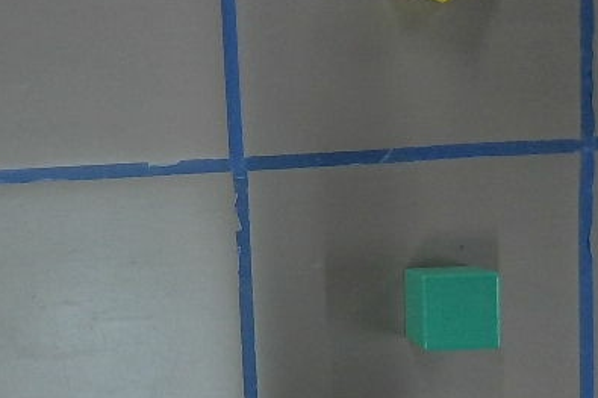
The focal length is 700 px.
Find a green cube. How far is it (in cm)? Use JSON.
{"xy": [450, 300], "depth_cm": 44.7}
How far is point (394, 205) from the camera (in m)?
0.490
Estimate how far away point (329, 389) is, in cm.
50.4
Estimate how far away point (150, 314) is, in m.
0.501
